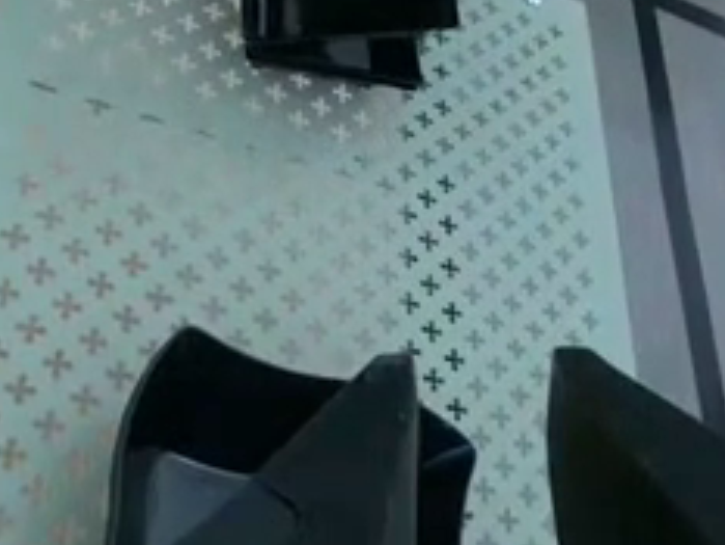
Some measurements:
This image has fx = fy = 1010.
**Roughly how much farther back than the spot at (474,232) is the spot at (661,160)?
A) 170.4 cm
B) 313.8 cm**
A

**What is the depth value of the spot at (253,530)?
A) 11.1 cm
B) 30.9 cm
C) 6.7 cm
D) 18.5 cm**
C

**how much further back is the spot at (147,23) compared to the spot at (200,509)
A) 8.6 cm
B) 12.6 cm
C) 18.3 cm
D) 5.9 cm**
D

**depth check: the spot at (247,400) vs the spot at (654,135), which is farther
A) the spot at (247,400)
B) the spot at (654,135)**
B

